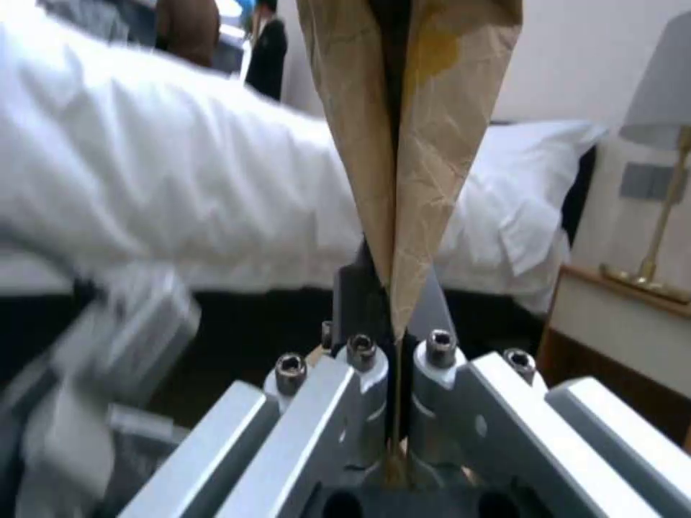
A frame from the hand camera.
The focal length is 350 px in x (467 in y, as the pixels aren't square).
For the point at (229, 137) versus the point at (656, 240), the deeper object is the point at (656, 240).
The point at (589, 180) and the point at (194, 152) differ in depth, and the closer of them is the point at (194, 152).
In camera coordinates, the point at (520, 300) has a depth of 1.19 m.
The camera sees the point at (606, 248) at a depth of 1.35 m.
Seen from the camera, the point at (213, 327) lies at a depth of 0.67 m.
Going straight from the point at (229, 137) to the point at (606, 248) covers 1.43 m.
